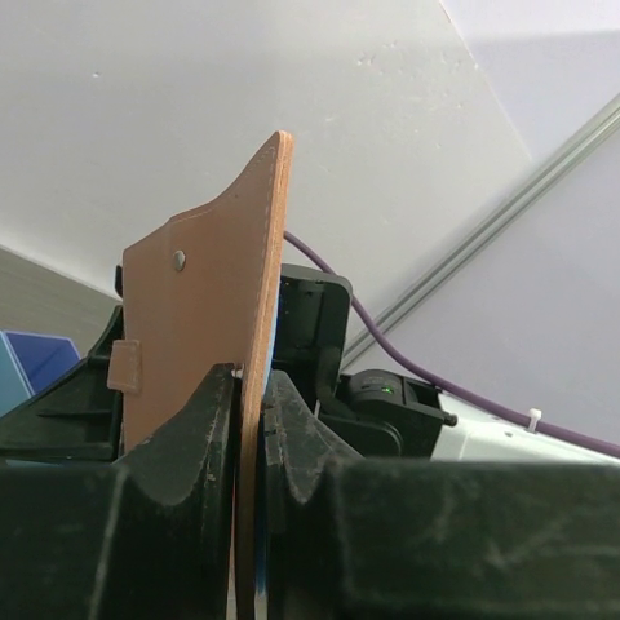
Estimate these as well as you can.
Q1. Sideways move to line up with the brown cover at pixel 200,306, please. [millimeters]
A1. left: 12 millimeters

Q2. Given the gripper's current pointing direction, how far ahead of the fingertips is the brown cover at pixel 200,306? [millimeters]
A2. roughly 21 millimeters

